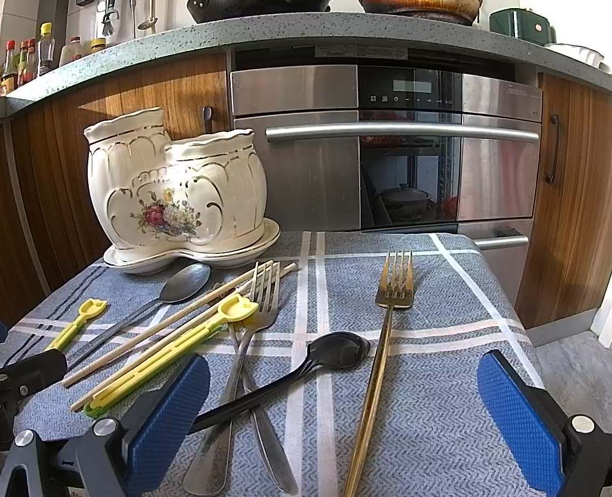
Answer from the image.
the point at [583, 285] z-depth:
713 mm.
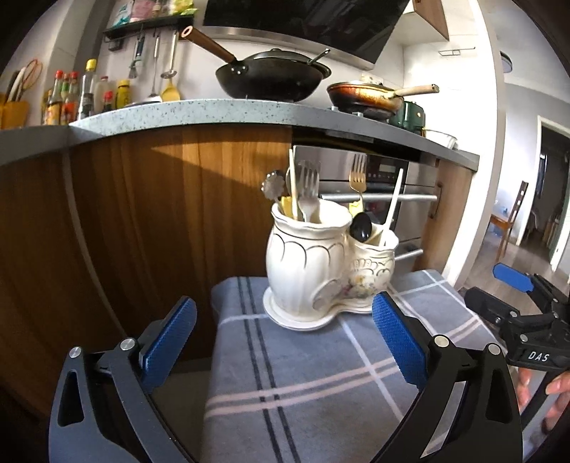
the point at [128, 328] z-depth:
447 mm.
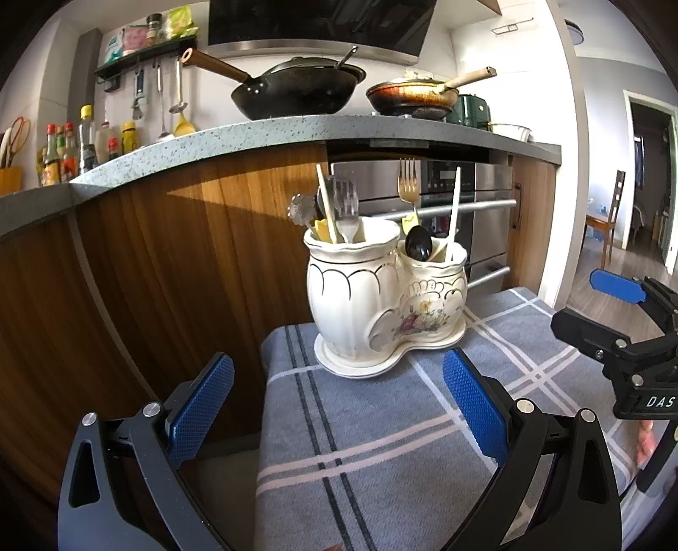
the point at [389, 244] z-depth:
205 mm.
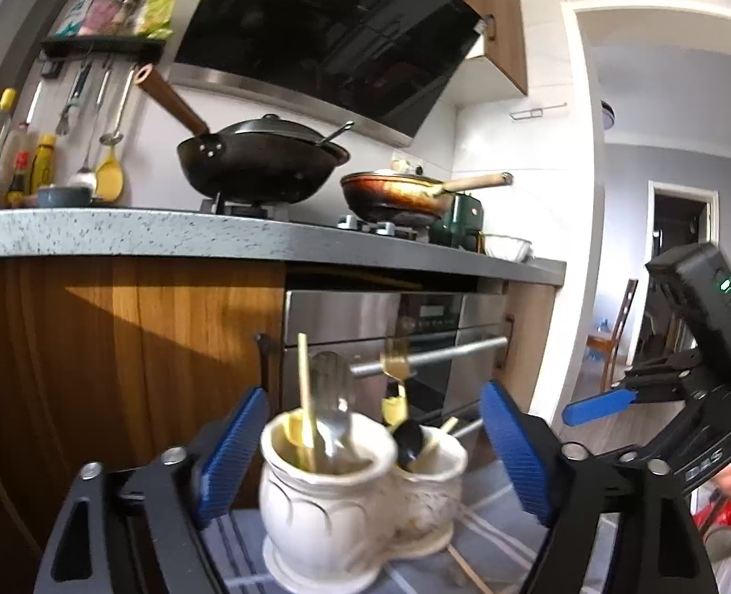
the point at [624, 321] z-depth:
1907 mm.
